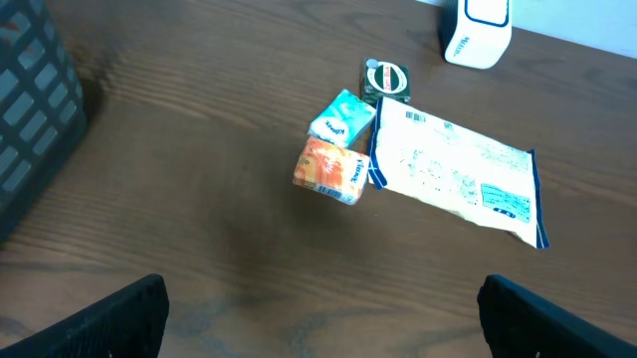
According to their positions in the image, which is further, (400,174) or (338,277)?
(400,174)

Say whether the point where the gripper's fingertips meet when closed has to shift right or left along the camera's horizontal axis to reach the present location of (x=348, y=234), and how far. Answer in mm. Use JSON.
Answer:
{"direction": "right", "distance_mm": 30}

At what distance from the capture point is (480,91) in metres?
0.492

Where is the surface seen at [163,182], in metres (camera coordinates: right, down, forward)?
(-0.163, 0.003, 0.333)

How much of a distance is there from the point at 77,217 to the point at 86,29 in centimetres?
25.6

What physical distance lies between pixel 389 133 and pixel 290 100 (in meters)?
0.135

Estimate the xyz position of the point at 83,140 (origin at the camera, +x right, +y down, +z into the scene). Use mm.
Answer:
(-250, -40, 336)

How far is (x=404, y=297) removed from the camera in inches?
12.86

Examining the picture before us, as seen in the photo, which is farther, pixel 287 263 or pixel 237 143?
pixel 237 143

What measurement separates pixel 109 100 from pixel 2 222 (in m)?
0.160

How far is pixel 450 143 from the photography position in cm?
37.6

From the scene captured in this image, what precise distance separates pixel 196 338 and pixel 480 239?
1.035 feet

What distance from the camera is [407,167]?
1.159 ft

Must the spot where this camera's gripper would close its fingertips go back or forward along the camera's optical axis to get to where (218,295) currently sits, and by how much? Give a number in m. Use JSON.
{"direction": "forward", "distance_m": 0.199}

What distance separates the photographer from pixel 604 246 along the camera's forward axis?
0.403m

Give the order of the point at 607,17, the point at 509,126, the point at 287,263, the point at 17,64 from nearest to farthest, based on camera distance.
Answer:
the point at 17,64, the point at 287,263, the point at 509,126, the point at 607,17

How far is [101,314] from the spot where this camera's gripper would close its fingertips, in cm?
5.4

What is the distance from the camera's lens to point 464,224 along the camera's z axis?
1.245 ft

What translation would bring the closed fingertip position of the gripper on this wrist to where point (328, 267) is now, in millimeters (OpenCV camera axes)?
(9, 55, 231)

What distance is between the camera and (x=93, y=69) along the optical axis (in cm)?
37.9

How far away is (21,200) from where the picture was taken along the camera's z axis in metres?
0.279

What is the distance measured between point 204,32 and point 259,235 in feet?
0.977

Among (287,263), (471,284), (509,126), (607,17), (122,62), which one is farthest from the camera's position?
(607,17)

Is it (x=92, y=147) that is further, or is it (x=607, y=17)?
(x=607, y=17)

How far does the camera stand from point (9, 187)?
256 millimetres

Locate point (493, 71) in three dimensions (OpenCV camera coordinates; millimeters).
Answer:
(279, -176, 521)

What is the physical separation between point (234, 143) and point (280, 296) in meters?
0.176
